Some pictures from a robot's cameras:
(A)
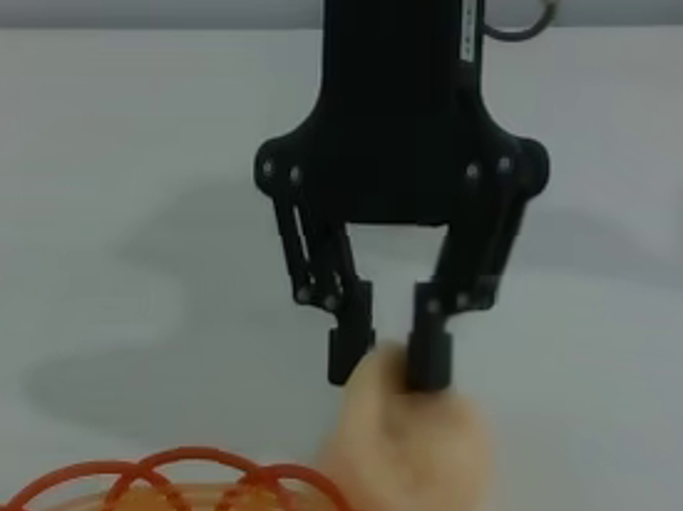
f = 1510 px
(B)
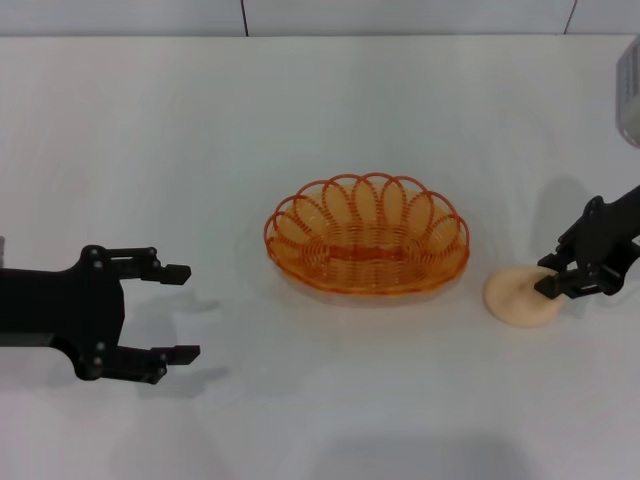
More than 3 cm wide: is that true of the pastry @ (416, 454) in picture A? Yes.
